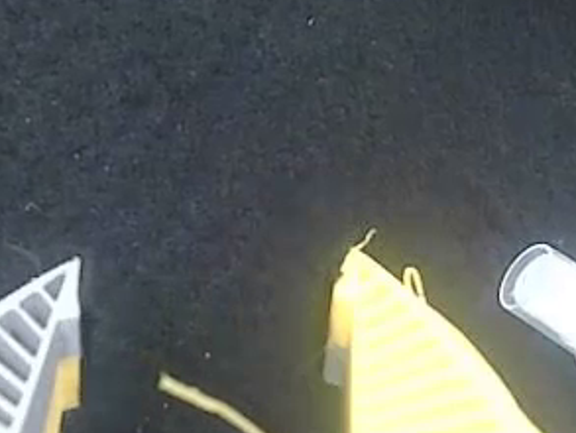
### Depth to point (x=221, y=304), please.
0.186m, roughly.

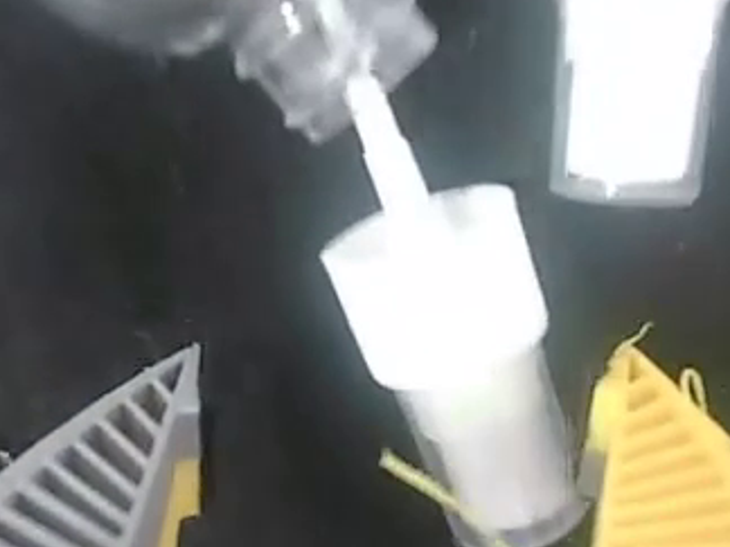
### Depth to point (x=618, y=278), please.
0.141m, roughly.

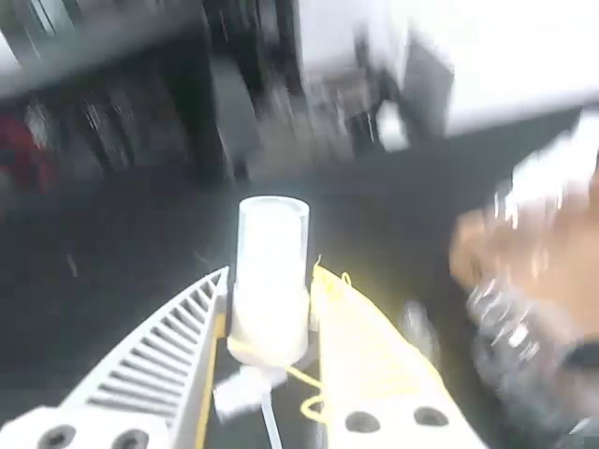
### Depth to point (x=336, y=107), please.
1.915m, roughly.

